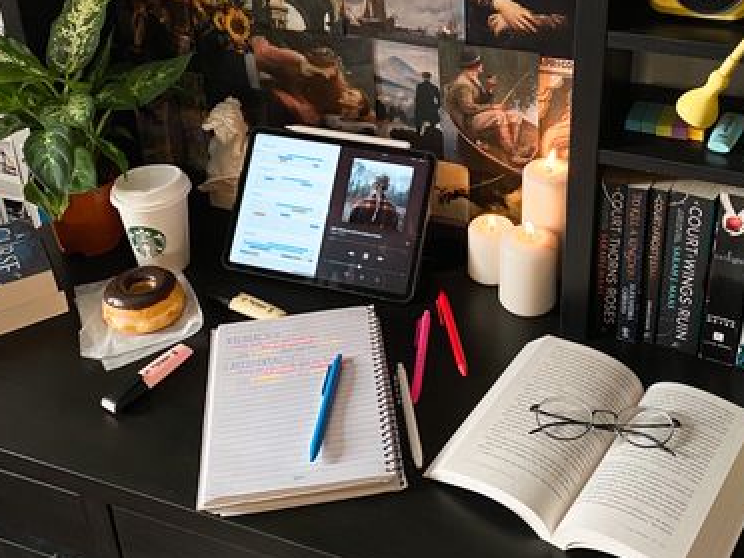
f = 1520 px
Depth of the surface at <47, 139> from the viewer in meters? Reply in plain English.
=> From where the picture was taken, the surface at <47, 139> is about 1.48 m away.
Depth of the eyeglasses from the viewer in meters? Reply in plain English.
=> From where the picture was taken, the eyeglasses is about 1.33 m away.
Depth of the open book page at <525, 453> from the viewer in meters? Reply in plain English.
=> From where the picture was taken, the open book page at <525, 453> is about 1.29 m away.
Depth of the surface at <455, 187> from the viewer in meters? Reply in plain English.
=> From where the picture was taken, the surface at <455, 187> is about 1.61 m away.
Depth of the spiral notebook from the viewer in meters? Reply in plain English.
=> From where the picture was taken, the spiral notebook is about 1.35 m away.
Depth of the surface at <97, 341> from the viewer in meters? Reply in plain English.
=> From where the picture was taken, the surface at <97, 341> is about 1.47 m away.
